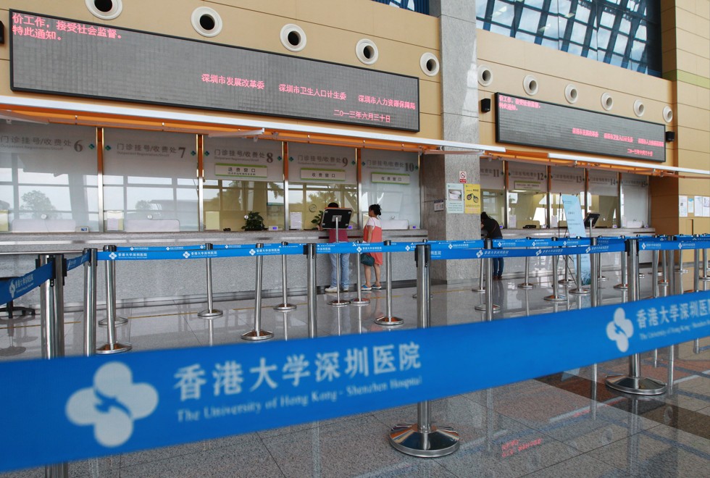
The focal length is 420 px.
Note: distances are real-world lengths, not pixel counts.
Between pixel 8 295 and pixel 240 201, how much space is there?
6.34 m

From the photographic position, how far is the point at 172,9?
21.7 ft

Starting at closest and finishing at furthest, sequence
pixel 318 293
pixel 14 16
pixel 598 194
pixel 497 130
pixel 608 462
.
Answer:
pixel 608 462
pixel 14 16
pixel 318 293
pixel 497 130
pixel 598 194

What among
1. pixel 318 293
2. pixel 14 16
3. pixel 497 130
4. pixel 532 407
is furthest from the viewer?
pixel 497 130

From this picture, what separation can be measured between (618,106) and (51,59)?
13298 mm

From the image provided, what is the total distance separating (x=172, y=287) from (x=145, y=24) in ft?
13.6

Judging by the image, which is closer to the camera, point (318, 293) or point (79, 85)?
point (79, 85)

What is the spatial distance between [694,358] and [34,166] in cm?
923

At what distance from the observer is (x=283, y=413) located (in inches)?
41.6

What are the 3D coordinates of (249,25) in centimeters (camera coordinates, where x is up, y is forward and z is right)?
(369, 720, -182)

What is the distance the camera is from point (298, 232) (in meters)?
7.82

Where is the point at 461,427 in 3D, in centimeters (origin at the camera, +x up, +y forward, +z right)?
(-114, 251, 65)

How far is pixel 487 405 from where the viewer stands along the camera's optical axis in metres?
2.81

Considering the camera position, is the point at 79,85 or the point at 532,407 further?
the point at 79,85

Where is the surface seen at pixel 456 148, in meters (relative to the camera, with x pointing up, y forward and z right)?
(1.88, 8.59, 2.10)

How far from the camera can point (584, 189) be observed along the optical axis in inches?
497

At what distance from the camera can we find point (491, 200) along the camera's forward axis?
36.5ft

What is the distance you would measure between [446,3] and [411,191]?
13.4ft

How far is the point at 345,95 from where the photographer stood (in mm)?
7781

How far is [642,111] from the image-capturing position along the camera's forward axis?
1238cm

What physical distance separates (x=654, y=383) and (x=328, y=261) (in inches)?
230

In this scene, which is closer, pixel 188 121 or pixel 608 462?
pixel 608 462

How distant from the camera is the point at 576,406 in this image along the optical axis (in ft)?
9.04
